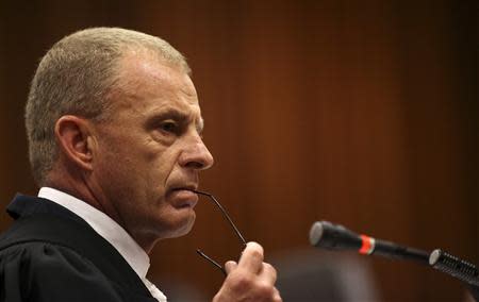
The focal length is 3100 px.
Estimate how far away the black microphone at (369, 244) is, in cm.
333.4
